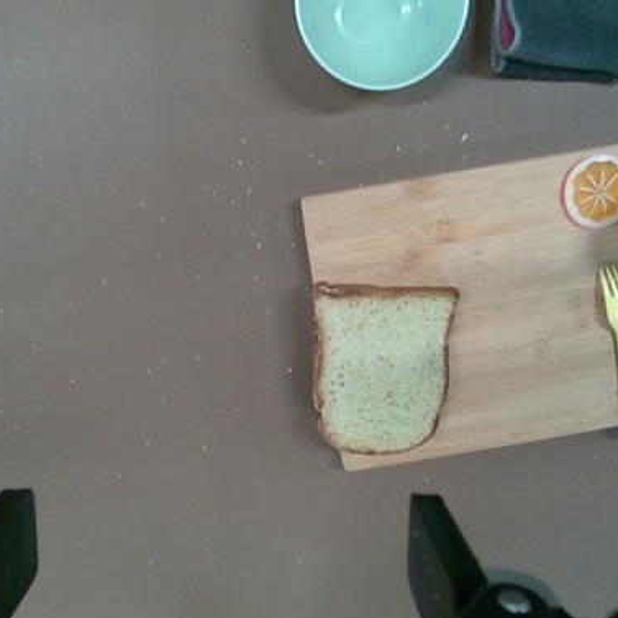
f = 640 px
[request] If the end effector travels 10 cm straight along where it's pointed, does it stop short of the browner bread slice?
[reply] Yes
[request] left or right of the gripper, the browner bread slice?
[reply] Right
